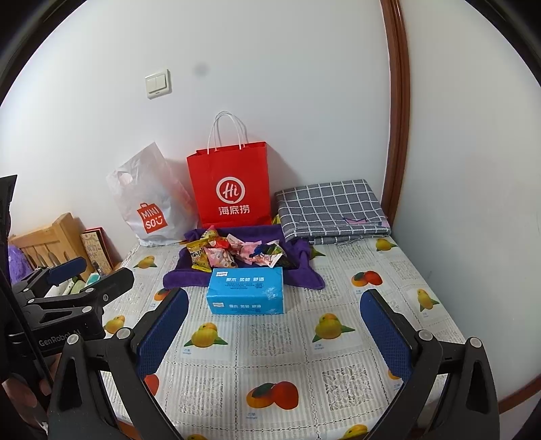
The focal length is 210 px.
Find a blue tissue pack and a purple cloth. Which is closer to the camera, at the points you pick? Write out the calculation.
Blue tissue pack: at (241, 290), depth ≈ 39.5 cm
Purple cloth: at (303, 277), depth ≈ 46.5 cm
Compare the depths: 39.5 < 46.5
Answer: blue tissue pack
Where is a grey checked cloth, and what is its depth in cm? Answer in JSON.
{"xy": [329, 213], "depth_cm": 65.0}
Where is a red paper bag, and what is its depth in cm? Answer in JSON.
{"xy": [230, 177], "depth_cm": 57.3}
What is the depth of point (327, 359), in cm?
31.1
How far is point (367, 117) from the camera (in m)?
0.594
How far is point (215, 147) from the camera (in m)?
0.621
